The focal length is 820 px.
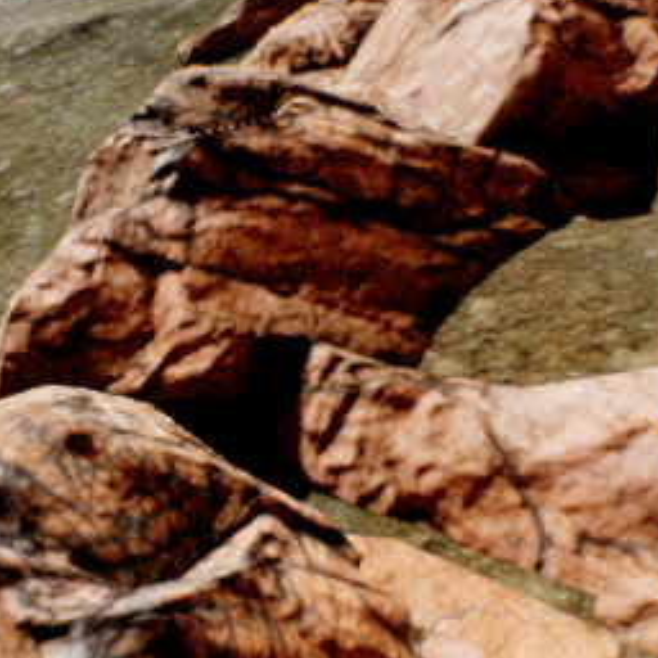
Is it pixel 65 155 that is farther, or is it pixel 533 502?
pixel 65 155

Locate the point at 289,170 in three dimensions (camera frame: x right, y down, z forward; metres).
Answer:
(-1.28, -4.47, 23.55)

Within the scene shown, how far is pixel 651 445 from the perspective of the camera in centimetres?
1622

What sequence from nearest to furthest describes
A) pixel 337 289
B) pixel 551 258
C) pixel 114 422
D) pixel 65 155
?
pixel 114 422 → pixel 337 289 → pixel 551 258 → pixel 65 155

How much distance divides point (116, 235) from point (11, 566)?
12.2 metres

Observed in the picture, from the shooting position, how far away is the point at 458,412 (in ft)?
59.9

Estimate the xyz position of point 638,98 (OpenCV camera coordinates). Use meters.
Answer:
(9.31, -7.11, 27.73)

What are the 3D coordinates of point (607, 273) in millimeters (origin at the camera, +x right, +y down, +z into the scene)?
(6915, -1389, 22627)

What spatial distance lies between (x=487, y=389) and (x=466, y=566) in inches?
167

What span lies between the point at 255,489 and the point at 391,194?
11517mm

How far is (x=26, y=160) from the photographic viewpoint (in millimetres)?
40598

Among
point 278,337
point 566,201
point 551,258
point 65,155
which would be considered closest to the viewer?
point 278,337

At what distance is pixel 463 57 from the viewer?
95.9 feet

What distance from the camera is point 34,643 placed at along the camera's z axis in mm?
10439

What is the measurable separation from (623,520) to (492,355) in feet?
20.7

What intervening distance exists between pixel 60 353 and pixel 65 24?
46.3m

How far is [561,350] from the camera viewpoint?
820 inches

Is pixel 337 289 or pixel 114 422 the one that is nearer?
pixel 114 422

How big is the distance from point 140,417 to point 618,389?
9629 mm

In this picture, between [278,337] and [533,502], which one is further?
[278,337]

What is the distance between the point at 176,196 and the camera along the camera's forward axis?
73.5 feet

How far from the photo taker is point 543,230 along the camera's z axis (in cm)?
2505

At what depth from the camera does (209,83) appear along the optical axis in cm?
2672
